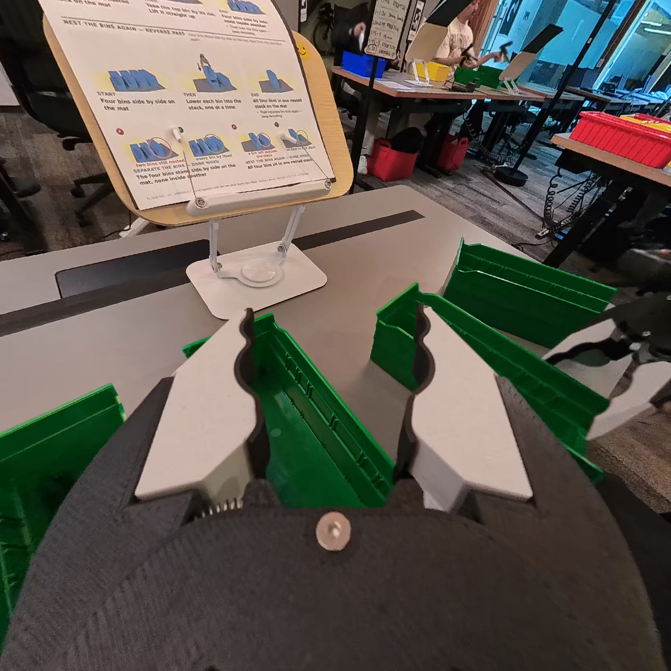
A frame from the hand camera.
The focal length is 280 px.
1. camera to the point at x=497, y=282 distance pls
Approximately 46.8 cm
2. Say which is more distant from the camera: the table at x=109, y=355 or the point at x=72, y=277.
The point at x=72, y=277
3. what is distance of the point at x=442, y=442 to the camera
Approximately 6.8 cm
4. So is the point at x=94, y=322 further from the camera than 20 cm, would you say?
Yep
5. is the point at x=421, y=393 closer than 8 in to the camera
Yep
